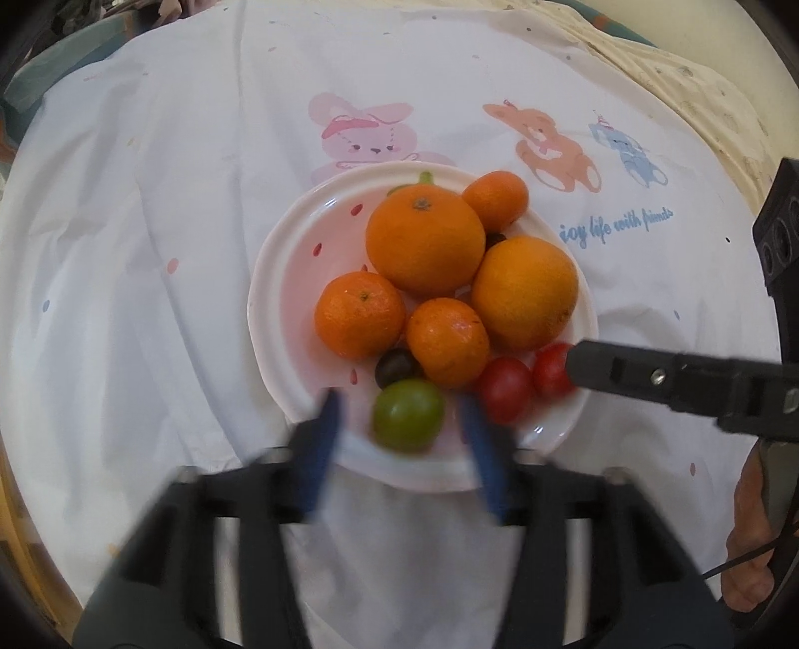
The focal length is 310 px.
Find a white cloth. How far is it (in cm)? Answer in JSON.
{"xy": [149, 199], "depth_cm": 15.6}
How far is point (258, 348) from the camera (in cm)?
12.9
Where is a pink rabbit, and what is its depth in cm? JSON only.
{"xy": [364, 133], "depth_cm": 21.6}
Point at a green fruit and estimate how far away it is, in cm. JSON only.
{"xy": [407, 422], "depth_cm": 12.7}
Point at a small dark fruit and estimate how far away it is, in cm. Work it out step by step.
Location: (396, 367)
Edge pixels: (374, 372), (416, 360)
Size in pixels = sqrt((416 - 374)^2 + (372 - 360)^2) = 44 px
True size: about 2.1 cm
Distance from the camera = focal length * true size / size in pixels = 310 * 2.1 / 44 = 14.8 cm
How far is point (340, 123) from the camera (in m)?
0.216
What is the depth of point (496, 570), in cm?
12.1
